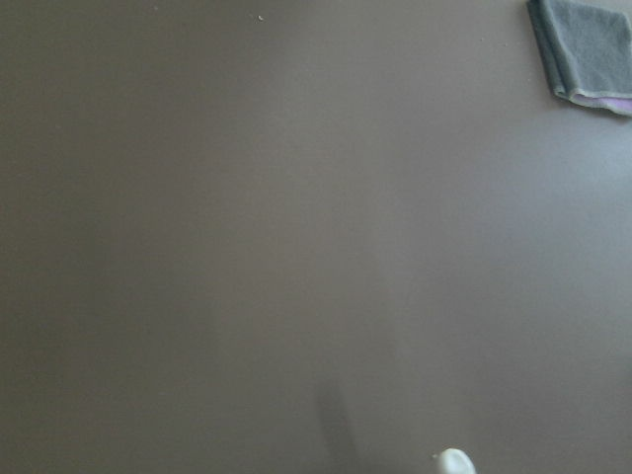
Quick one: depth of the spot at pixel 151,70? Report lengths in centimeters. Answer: 29.7
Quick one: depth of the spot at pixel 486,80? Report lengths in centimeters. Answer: 40.3
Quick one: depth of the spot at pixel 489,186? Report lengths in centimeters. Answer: 36.5
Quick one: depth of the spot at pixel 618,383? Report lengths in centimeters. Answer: 34.7
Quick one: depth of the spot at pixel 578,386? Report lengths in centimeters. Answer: 33.3
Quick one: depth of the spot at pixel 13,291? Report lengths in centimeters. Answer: 23.2
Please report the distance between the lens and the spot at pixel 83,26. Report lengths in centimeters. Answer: 29.0
